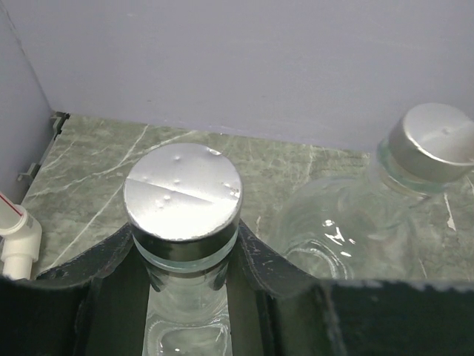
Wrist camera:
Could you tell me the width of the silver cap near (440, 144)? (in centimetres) roughly 3.1 centimetres
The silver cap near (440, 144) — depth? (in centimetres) Close to 12.3 centimetres.
